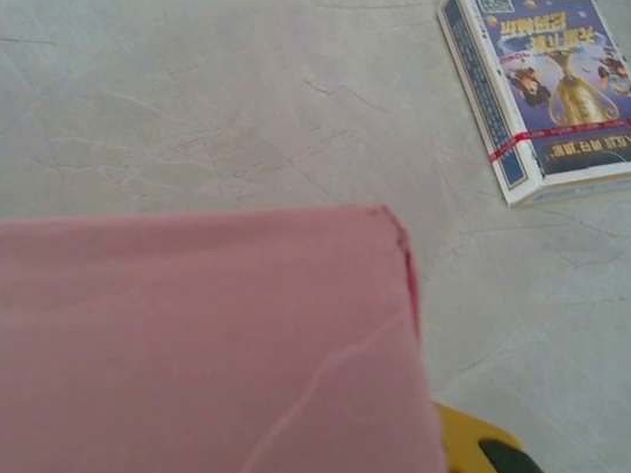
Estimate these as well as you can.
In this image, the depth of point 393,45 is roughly 17.7 cm.
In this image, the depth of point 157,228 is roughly 13.1 cm.
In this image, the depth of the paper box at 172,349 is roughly 11.4 cm.
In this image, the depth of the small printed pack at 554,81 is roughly 16.3 cm.
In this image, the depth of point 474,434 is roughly 6.6 cm.
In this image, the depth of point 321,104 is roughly 16.3 cm.
